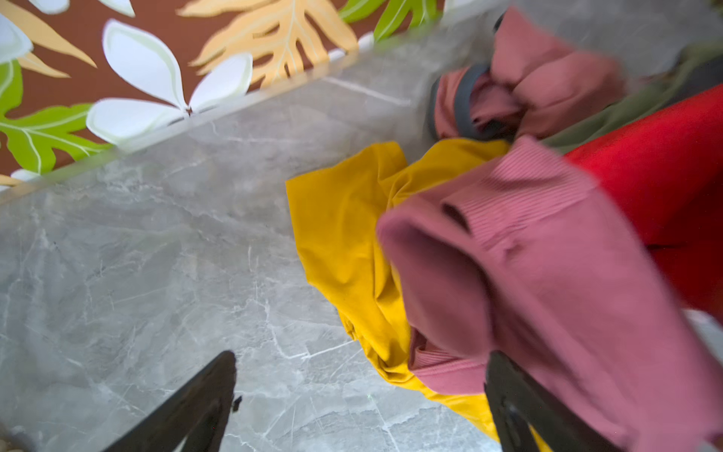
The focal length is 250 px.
<question>left or right for the cloth at [546, 83]</question>
<answer>right</answer>
<question>How much does the wrist need to advance for the fingertips to be even with the cloth at [546, 83], in cm?</question>
<answer>18.4 cm</answer>
